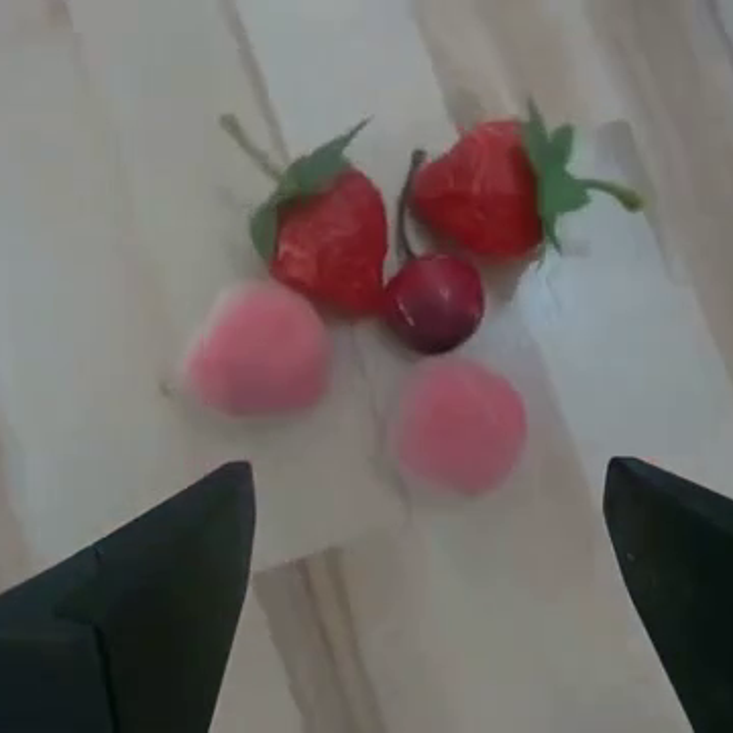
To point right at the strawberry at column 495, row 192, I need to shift 1.8 cm to the right and 4.1 cm up.
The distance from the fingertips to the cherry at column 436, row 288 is 5.8 cm.
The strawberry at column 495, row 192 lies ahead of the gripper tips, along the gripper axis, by 5.5 cm.
